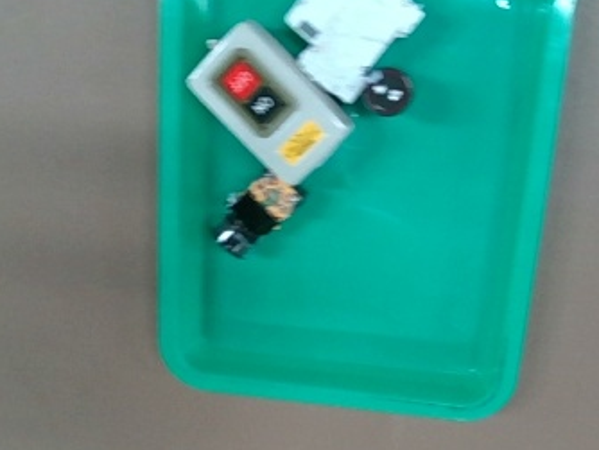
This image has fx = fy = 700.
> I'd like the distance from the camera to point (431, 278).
505 mm
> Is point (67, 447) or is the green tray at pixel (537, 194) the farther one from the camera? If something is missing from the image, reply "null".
Point (67, 447)
